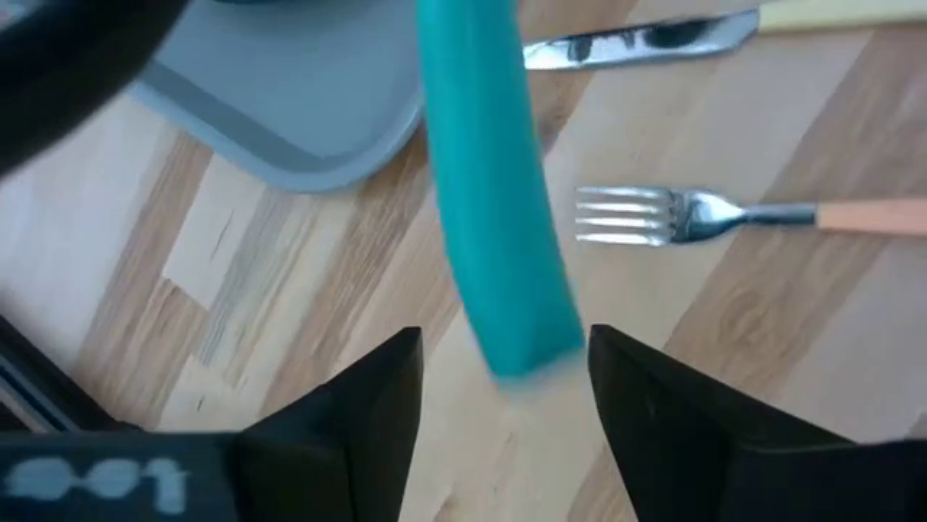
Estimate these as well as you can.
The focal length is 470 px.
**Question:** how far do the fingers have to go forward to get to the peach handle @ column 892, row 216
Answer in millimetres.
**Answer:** Approximately 80 mm.

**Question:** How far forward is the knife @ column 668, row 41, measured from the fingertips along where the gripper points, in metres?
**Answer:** Estimated 0.127 m.

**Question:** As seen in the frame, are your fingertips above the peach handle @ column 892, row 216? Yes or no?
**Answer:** No.

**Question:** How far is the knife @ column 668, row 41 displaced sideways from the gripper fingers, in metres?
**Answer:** It's 0.077 m right.

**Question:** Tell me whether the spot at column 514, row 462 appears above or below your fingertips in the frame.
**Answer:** In the frame, the spot at column 514, row 462 is below the fingertips.

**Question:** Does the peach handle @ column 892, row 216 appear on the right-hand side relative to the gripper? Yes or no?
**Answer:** yes

